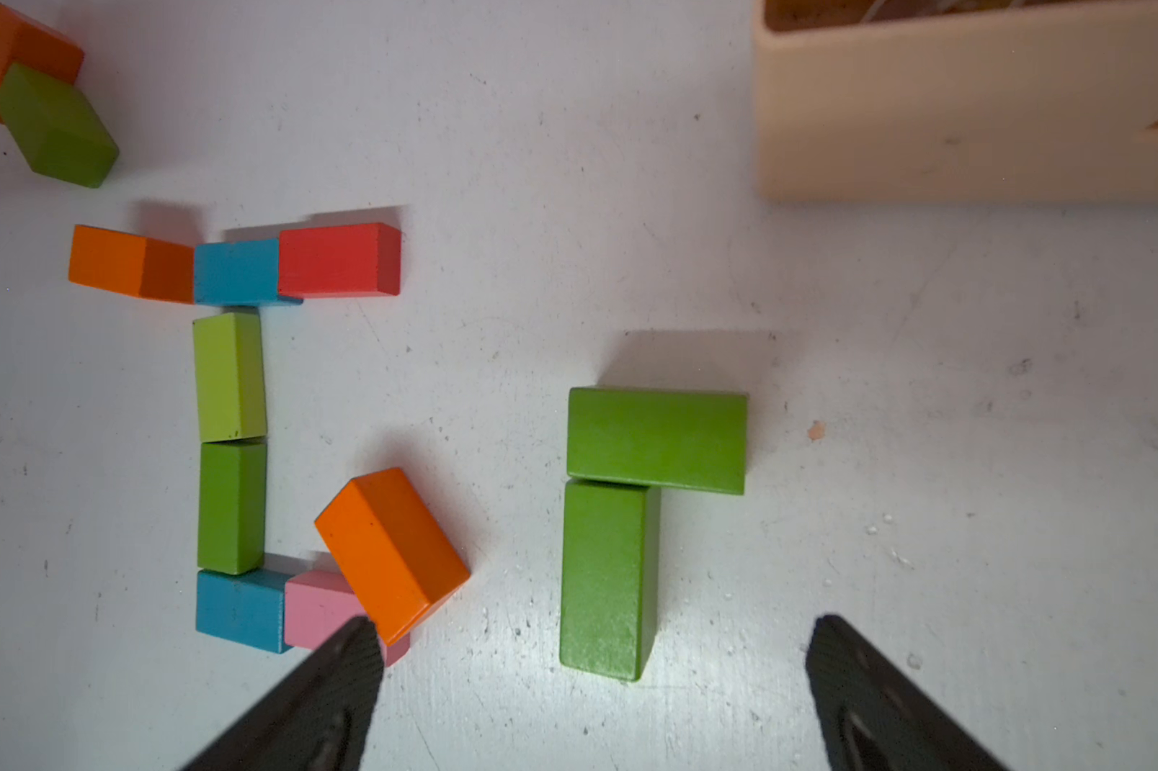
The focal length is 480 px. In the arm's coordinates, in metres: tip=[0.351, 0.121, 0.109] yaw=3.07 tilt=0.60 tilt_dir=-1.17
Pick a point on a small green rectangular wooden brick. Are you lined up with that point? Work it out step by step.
Small green rectangular wooden brick: at (640, 438)
Spot straight below the gripper: (678, 522)
Offset right in the image ~ -0.008 m
Offset up in the image ~ 0.032 m
Image right, in the arm's axes = (cos(yaw), sin(yaw)) = (cos(3.07), sin(3.07)) = (-0.997, 0.072)
Image up, in the arm's axes = (-sin(yaw), cos(yaw)) = (-0.072, -0.997)
Move = offset right * image right + offset up * image up = -0.008 * (-0.997, 0.072) + 0.032 * (-0.072, -0.997) = (0.006, -0.032) m
Target = tip + move = (0.351, 0.121) + (0.006, -0.032) = (0.357, 0.089) m
Length of the move = sqrt(0.006**2 + (-0.032)**2) = 0.033 m
Lined up (within 0.02 m)? 0.033 >= 0.02, so no
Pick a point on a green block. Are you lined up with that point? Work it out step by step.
Green block: at (611, 513)
Spot straight below the gripper: (678, 522)
Offset right in the image ~ -0.019 m
Offset up in the image ~ 0.008 m
Image right, in the arm's axes = (cos(yaw), sin(yaw)) = (cos(3.07), sin(3.07)) = (-0.997, 0.072)
Image up, in the arm's axes = (-sin(yaw), cos(yaw)) = (-0.072, -0.997)
Move = offset right * image right + offset up * image up = -0.019 * (-0.997, 0.072) + 0.008 * (-0.072, -0.997) = (0.018, -0.009) m
Target = tip + move = (0.351, 0.121) + (0.018, -0.009) = (0.369, 0.112) m
Length of the move = sqrt(0.018**2 + (-0.009)**2) = 0.02012 m
Lined up (within 0.02 m)? 0.02012 >= 0.02, so no
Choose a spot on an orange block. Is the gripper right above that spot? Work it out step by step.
Orange block: at (395, 555)
Spot straight below the gripper: (678, 522)
Offset right in the image ~ -0.109 m
Offset up in the image ~ -0.015 m
Image right, in the arm's axes = (cos(yaw), sin(yaw)) = (cos(3.07), sin(3.07)) = (-0.997, 0.072)
Image up, in the arm's axes = (-sin(yaw), cos(yaw)) = (-0.072, -0.997)
Move = offset right * image right + offset up * image up = -0.109 * (-0.997, 0.072) + (-0.015) * (-0.072, -0.997) = (0.110, 0.007) m
Target = tip + move = (0.351, 0.121) + (0.110, 0.007) = (0.461, 0.128) m
Length of the move = sqrt(0.110**2 + 0.007**2) = 0.110 m
Lined up (within 0.02 m)? 0.110 >= 0.02, so no
